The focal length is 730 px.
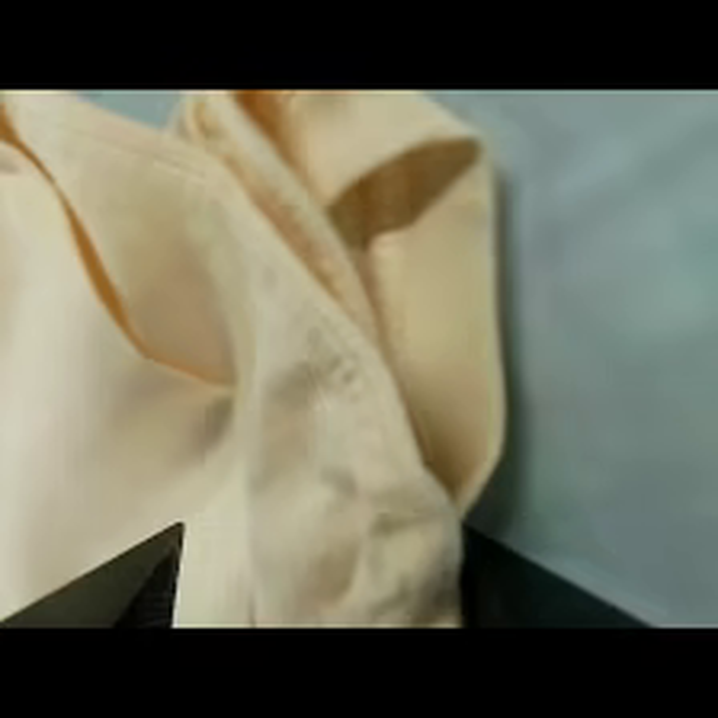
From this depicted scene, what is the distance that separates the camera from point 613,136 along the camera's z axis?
120mm

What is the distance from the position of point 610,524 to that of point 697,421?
0.082ft

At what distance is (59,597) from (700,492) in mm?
118

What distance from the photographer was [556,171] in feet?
0.420

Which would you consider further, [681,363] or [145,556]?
[145,556]

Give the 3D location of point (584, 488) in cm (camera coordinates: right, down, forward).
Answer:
(5.1, 1.6, 13.6)

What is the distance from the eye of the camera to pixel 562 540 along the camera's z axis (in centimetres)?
14.1

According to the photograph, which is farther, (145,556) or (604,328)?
(145,556)

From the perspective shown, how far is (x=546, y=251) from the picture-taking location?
0.132 m

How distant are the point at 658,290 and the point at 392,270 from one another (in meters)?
0.053

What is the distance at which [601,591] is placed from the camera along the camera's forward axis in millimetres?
139

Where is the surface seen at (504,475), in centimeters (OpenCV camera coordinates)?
(3.9, 1.5, 14.7)

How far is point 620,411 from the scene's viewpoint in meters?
0.129

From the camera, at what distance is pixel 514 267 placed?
5.38 inches

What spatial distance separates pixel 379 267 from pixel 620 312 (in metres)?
0.051

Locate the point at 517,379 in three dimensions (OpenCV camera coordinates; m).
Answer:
(0.039, -0.004, 0.140)

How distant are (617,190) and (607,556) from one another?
0.214 feet

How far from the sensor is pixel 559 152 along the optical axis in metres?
0.127

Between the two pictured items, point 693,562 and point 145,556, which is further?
point 145,556

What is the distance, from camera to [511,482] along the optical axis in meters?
0.146

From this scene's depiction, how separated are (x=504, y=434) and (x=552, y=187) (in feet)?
0.154
